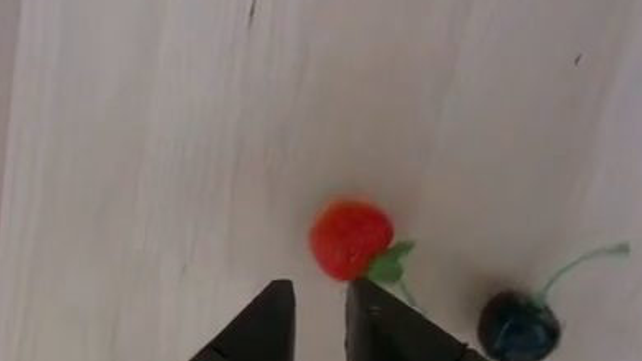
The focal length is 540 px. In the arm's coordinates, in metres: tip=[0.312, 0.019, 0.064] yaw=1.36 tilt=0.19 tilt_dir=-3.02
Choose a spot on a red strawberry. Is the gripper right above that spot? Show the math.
Red strawberry: pixel (351, 241)
Spot straight below the gripper: (312, 239)
Offset right in the image ≈ 0.012 m
Offset up in the image ≈ 0.001 m
Image right, in the arm's axes = (cos(yaw), sin(yaw)) = (cos(1.36), sin(1.36)) = (0.209, 0.978)
Image up, in the arm's axes = (-sin(yaw), cos(yaw)) = (-0.978, 0.209)
Move = offset right × image right + offset up × image up = 0.012 × (0.209, 0.978) + 0.001 × (-0.978, 0.209) = (0.002, 0.012) m
New position = tip + move = (0.312, 0.019) + (0.002, 0.012) = (0.314, 0.031) m
Length of the move = √(0.002² + 0.012²) = 0.012 m
Lined up (within 0.02 m)? 0.012 < 0.02, so yes
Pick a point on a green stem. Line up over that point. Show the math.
Green stem: pixel (586, 259)
Spot straight below the gripper: (312, 239)
Offset right in the image ≈ 0.091 m
Offset up in the image ≈ -0.007 m
Image right, in the arm's axes = (cos(yaw), sin(yaw)) = (cos(1.36), sin(1.36)) = (0.209, 0.978)
Image up, in the arm's axes = (-sin(yaw), cos(yaw)) = (-0.978, 0.209)
Move = offset right × image right + offset up × image up = 0.091 × (0.209, 0.978) + (-0.007) × (-0.978, 0.209) = (0.026, 0.088) m
New position = tip + move = (0.312, 0.019) + (0.026, 0.088) = (0.338, 0.107) m
Length of the move = √(0.026² + 0.088²) = 0.092 m
Lined up before the move (within 0.02 m)? 0.092 ≥ 0.02, so no
